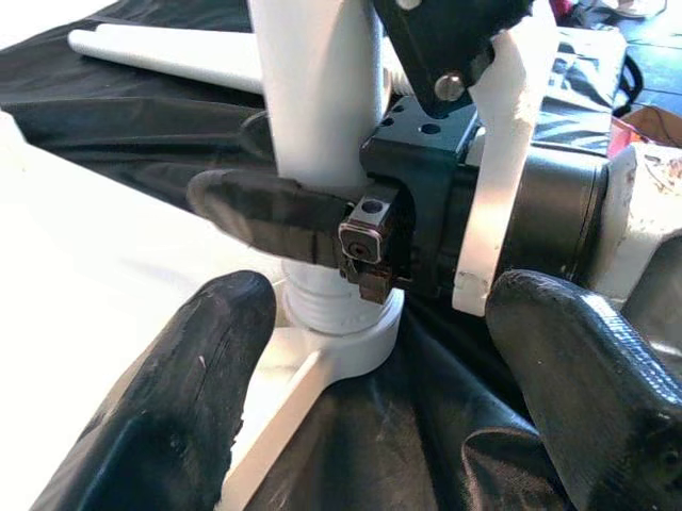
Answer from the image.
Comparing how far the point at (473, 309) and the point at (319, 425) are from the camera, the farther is the point at (319, 425).
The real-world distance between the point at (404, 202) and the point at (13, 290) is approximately nine inches.
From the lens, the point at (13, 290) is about nine inches away.
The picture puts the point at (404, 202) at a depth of five inches.
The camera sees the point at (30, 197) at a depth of ten inches.
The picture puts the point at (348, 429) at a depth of seven inches.
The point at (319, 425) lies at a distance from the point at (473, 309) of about four inches.
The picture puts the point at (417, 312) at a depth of eight inches.
